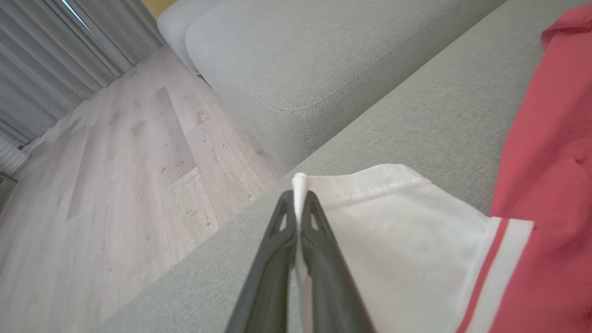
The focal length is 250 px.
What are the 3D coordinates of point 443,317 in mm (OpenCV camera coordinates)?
(71, 73, 114)

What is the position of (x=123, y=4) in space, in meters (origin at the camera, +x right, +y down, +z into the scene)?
(-1.774, -1.669, 2.549)

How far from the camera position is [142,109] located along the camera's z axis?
1752mm

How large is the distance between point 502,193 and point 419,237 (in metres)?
0.073

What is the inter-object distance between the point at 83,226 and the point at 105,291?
1.564 feet

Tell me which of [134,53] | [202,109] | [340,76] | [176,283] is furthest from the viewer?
[134,53]

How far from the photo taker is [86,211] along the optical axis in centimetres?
116.7

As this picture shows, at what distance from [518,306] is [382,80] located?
371 mm

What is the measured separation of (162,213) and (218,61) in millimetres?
589

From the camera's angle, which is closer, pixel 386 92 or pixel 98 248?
pixel 386 92

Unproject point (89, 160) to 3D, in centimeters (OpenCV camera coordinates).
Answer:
(-131.9, -3.8, 156.1)

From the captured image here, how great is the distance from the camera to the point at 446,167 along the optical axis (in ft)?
0.625

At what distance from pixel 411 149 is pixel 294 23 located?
47.3cm

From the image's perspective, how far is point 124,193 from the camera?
44.66 inches

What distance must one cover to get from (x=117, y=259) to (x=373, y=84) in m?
1.000

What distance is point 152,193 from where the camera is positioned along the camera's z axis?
103.6cm

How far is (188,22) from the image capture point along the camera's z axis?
4.098ft

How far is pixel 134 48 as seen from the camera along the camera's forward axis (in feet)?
9.062

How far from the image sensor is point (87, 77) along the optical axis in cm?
267.0

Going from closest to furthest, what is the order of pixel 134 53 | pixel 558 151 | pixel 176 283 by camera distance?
pixel 558 151
pixel 176 283
pixel 134 53

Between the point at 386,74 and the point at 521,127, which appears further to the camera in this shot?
the point at 386,74

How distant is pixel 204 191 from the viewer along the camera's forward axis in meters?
0.909

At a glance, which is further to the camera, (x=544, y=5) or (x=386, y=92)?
(x=386, y=92)
